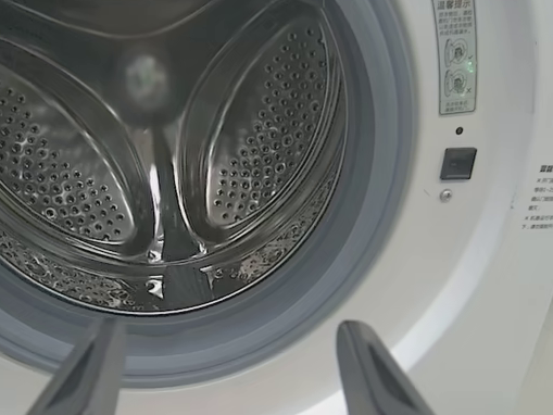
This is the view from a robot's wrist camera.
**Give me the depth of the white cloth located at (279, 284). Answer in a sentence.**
I don't see the white cloth anywhere in the frame.

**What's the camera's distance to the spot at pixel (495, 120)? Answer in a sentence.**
The depth is 32.3 cm.

